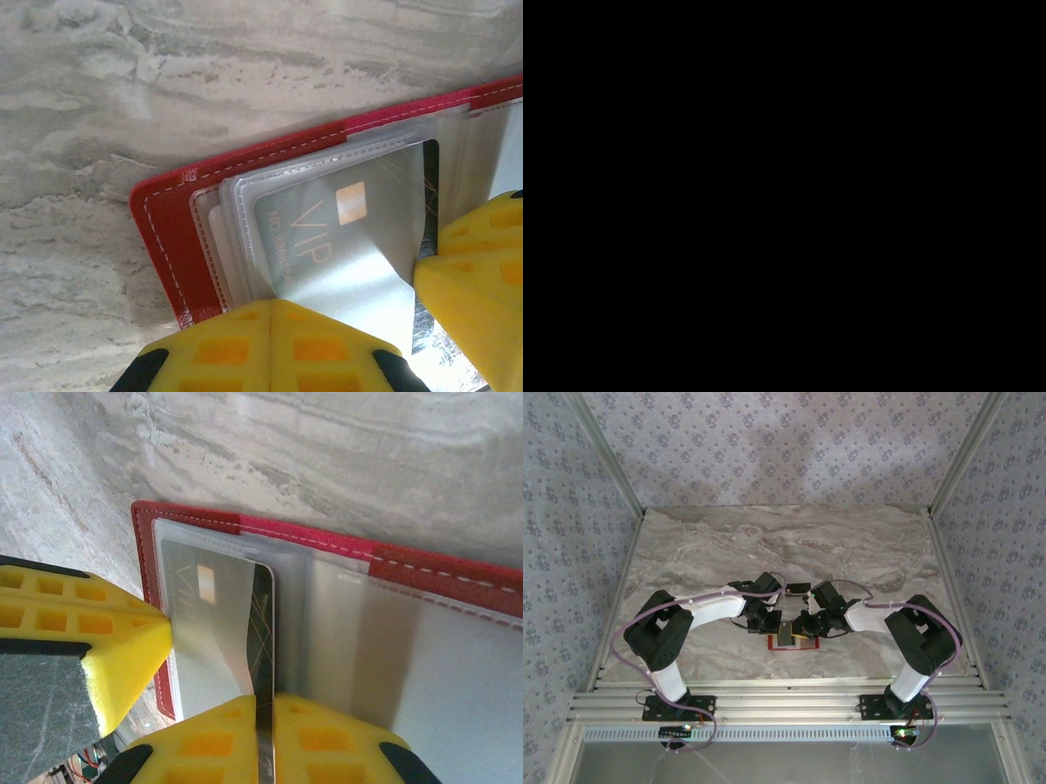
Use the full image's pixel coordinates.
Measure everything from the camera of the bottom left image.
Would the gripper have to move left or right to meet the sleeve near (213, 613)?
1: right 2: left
2
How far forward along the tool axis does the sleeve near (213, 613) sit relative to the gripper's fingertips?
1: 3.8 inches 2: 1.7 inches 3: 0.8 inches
3
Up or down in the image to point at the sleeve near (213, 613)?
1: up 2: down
1
